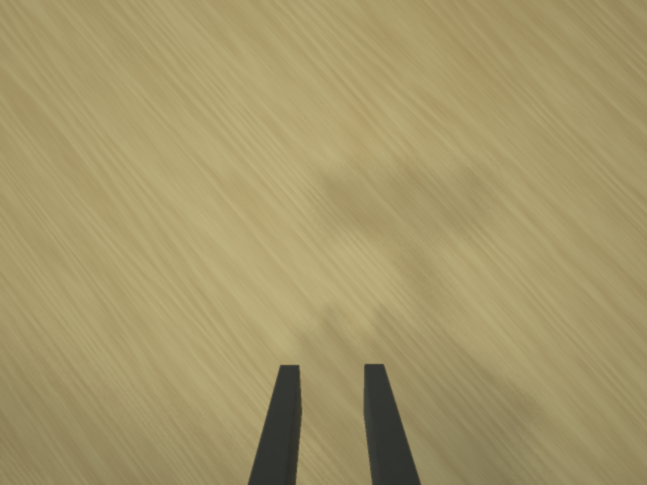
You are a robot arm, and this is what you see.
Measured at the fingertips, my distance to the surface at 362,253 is 7.7 cm.
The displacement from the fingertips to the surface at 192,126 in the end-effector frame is 7.2 cm to the left, 7.1 cm up and 10.6 cm forward.
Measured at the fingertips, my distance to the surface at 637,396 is 14.5 cm.
